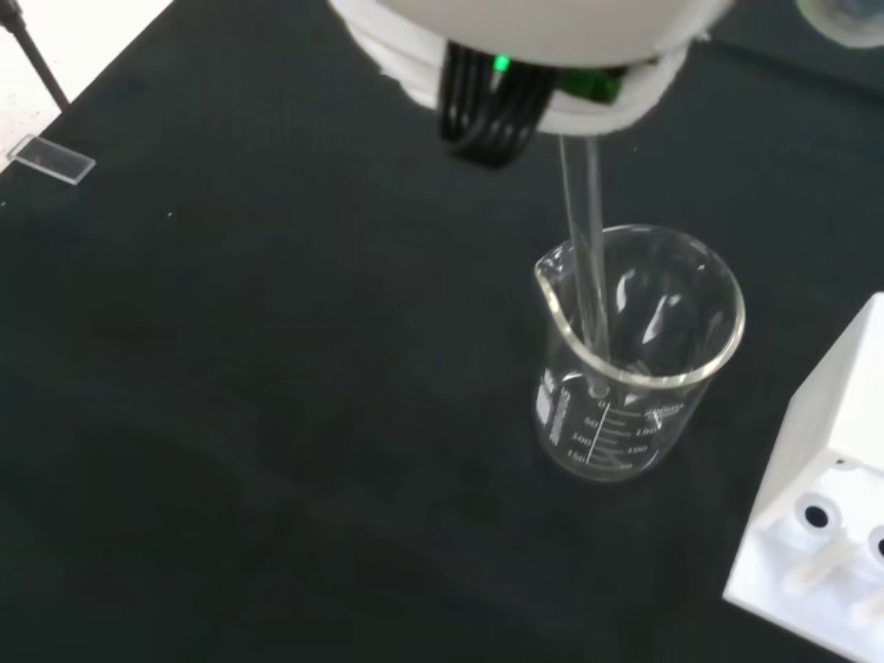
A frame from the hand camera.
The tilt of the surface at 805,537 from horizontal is 4 deg.
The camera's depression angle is 59 deg.
